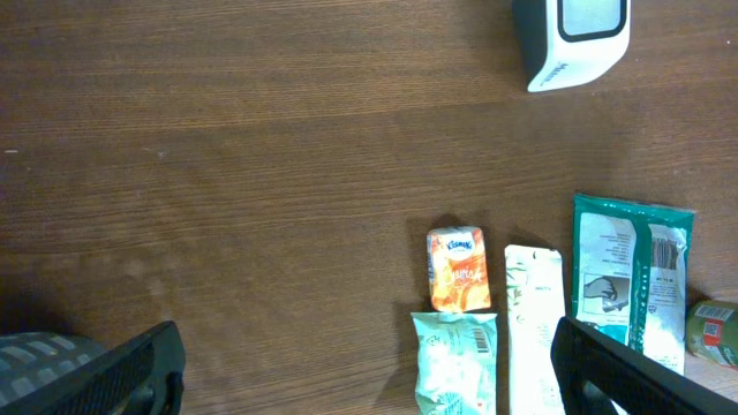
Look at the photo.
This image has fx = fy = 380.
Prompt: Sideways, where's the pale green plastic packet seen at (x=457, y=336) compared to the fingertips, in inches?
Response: right by 3.2 inches

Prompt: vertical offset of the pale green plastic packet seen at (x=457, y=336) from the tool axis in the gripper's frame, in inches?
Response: down by 7.3 inches

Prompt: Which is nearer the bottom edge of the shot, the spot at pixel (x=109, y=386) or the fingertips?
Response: the spot at pixel (x=109, y=386)

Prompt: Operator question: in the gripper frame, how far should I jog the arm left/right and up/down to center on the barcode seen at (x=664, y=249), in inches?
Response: right by 12.3 inches, then down by 5.5 inches

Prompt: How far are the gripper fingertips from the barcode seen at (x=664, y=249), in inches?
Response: around 17.0 inches

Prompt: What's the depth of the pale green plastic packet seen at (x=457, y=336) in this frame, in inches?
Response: around 13.5 inches

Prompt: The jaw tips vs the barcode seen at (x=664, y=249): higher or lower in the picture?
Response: lower

